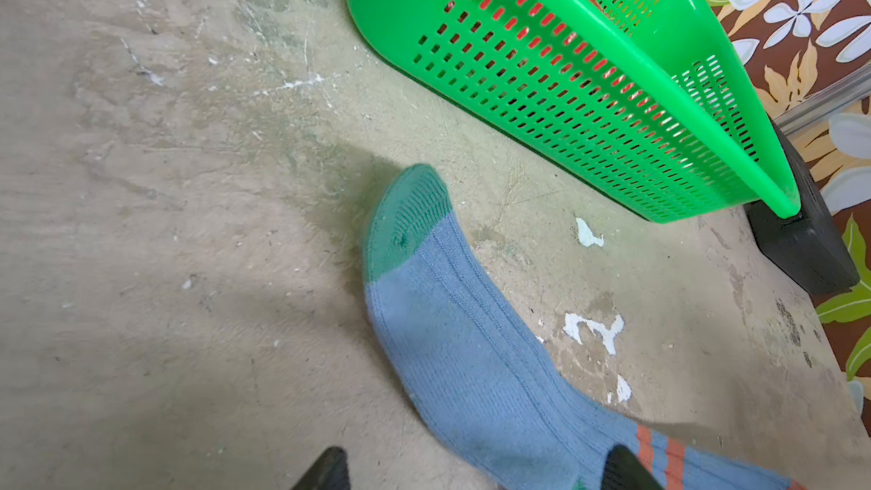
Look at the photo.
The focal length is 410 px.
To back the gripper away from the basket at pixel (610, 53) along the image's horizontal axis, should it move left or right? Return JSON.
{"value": "left"}

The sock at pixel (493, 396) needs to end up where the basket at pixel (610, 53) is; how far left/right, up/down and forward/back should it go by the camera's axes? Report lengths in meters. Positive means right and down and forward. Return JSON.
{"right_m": 0.050, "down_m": -0.137, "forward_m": -0.001}

